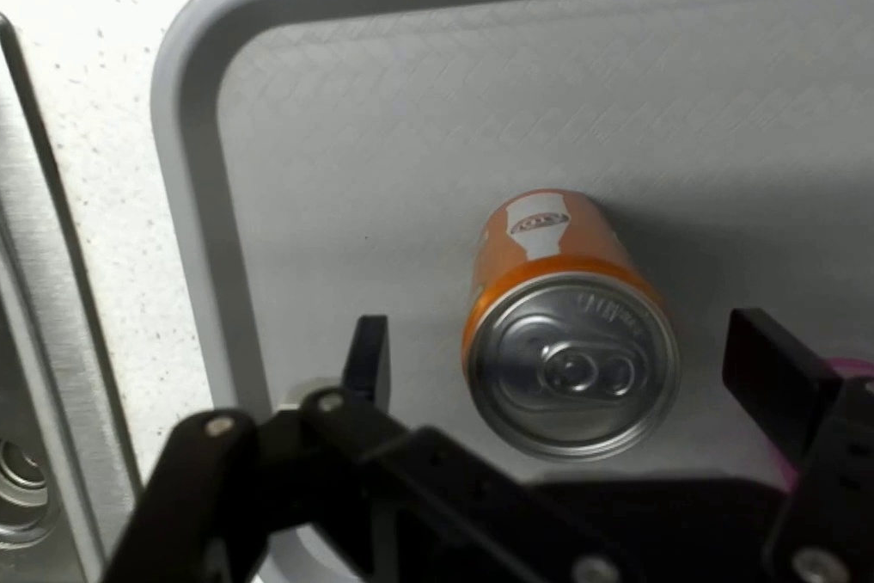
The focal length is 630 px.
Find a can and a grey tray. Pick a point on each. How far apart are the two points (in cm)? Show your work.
Can: at (569, 349), depth ≈ 15.9 cm
Grey tray: at (753, 104), depth ≈ 23.3 cm
Offset across the image ≈ 11.7 cm
Depth offset = 23.3 − 15.9 = 7.4 cm
Straight-line distance = √(offset across the image² + depth offset²) = √(11.7² + 7.4²) = 13.8 cm
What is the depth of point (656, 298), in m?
0.16
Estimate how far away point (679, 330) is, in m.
0.26
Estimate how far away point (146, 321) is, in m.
0.29
